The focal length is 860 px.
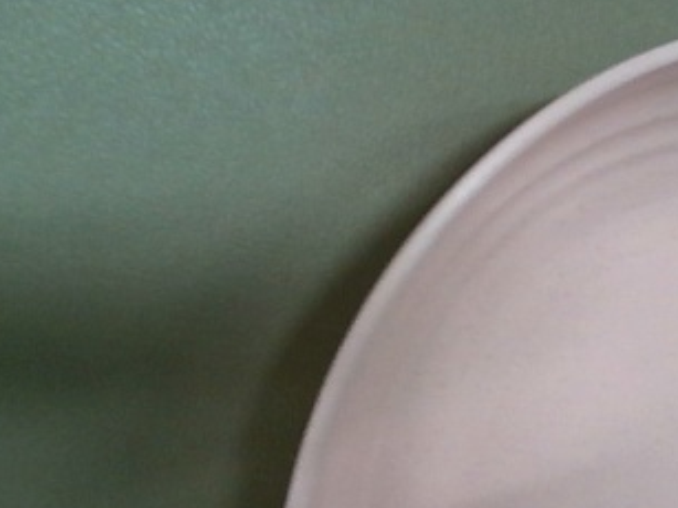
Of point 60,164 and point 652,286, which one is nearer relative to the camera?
point 60,164

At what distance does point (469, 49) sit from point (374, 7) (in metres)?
0.019

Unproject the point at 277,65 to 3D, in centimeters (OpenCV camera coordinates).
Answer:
(-1.0, -3.1, 14.5)

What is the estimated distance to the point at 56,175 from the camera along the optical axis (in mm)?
138

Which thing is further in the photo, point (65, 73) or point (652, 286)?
point (652, 286)

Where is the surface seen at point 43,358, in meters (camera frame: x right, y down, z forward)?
(-0.047, 0.017, 0.141)

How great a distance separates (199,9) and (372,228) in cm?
4.5

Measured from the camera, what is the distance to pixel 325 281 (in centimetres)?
15.1

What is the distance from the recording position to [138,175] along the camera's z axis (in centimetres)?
14.1

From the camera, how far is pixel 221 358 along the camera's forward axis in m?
0.147

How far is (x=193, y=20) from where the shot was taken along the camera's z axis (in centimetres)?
14.1

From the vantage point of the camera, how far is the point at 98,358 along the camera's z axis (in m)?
0.143

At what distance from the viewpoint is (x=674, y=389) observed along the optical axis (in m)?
0.164

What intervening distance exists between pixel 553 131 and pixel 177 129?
0.197ft

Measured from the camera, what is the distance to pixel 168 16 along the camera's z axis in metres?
0.140

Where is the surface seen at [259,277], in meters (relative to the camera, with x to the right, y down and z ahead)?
(-0.013, 0.004, 0.148)

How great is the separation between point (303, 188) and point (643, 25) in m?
0.073

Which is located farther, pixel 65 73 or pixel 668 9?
pixel 668 9

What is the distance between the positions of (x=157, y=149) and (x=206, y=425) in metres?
0.047

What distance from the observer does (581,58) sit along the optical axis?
0.159 meters

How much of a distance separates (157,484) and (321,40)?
0.080 metres
